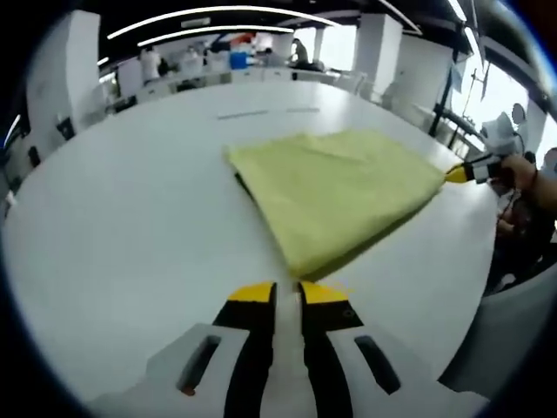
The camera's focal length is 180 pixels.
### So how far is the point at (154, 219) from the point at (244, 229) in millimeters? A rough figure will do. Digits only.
105

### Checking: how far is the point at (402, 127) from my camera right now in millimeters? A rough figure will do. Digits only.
515

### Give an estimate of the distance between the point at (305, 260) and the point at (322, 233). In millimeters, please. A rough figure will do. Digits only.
30

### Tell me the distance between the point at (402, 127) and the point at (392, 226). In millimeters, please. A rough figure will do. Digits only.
529

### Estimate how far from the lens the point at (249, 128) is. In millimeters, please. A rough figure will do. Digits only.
342

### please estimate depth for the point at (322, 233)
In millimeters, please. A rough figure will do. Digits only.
151

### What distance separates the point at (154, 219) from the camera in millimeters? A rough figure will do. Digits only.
165

